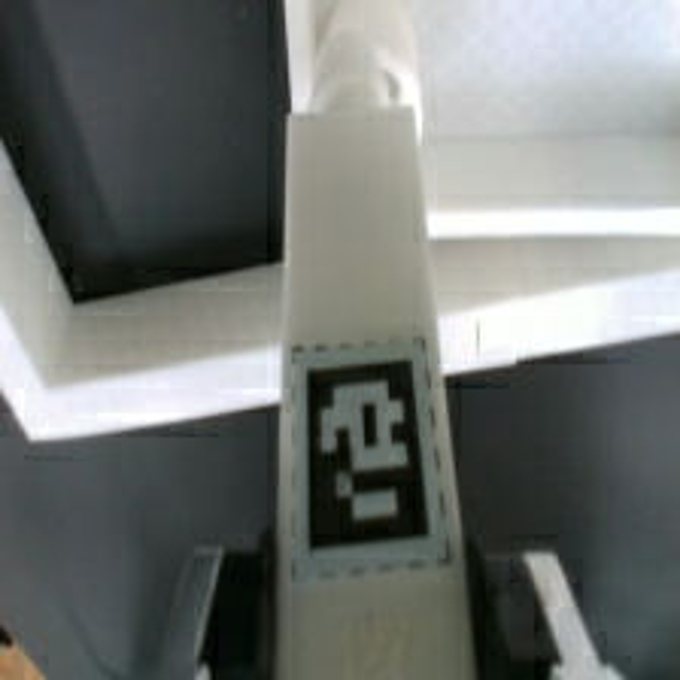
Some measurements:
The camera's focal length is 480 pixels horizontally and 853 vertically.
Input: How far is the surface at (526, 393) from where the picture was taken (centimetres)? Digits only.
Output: 24.9
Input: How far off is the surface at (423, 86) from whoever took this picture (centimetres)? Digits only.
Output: 17.9
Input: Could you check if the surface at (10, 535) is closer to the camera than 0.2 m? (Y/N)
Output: N
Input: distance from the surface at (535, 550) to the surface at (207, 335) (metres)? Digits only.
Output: 0.226
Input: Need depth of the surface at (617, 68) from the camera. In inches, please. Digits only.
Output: 6.8
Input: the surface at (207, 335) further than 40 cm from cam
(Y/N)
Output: N
